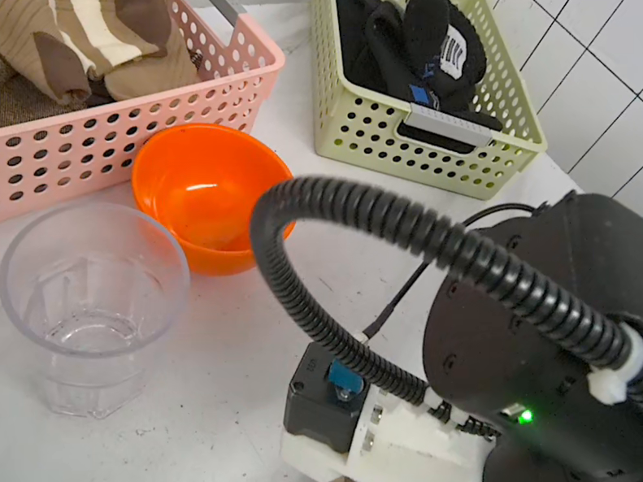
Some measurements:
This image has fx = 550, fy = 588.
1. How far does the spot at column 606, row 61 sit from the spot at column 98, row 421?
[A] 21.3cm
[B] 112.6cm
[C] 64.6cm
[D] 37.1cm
C
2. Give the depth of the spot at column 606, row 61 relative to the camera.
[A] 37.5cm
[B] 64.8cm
B
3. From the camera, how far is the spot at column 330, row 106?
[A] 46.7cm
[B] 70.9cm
A
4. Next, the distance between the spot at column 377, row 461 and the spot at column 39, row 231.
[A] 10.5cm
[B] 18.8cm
B
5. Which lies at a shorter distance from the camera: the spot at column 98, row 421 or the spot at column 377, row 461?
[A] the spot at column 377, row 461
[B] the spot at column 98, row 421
A
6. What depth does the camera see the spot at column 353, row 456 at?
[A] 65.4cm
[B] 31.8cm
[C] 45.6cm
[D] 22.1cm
D
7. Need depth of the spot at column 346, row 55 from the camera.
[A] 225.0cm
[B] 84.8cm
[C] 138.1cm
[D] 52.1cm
D
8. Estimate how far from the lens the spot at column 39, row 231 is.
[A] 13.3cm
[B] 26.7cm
B
